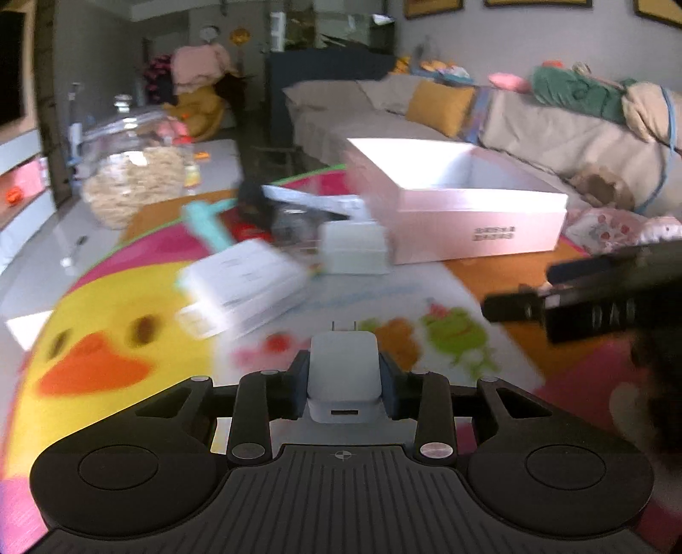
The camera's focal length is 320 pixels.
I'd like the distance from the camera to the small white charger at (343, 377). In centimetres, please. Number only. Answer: 12.5
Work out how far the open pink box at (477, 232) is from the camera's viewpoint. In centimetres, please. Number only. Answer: 26.6
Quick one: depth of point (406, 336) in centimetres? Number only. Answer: 20.4
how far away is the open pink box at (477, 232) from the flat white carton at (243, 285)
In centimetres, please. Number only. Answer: 20.1
